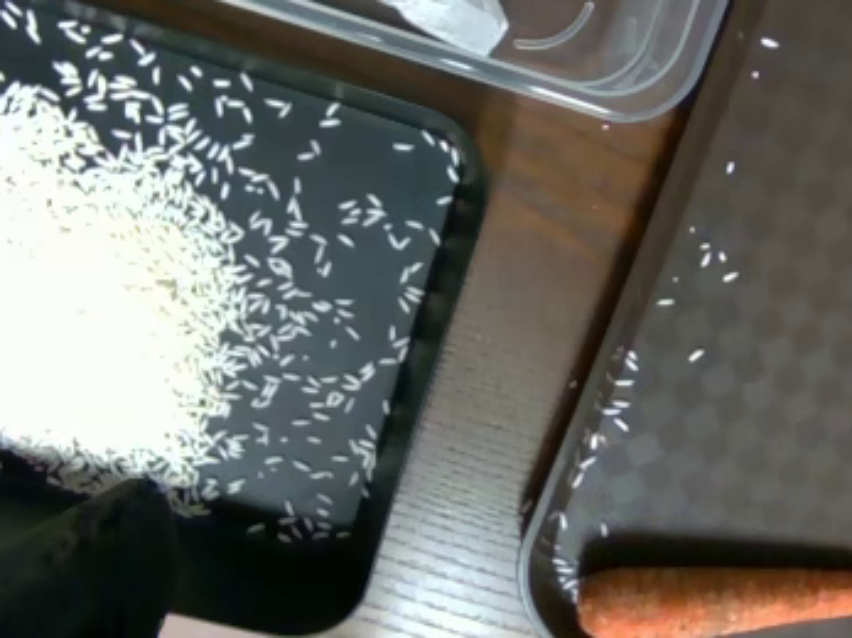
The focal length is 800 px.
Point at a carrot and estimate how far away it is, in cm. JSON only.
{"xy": [661, 604], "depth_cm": 30.8}
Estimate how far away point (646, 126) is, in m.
0.290
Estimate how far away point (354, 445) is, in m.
0.301
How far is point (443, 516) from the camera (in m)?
0.311
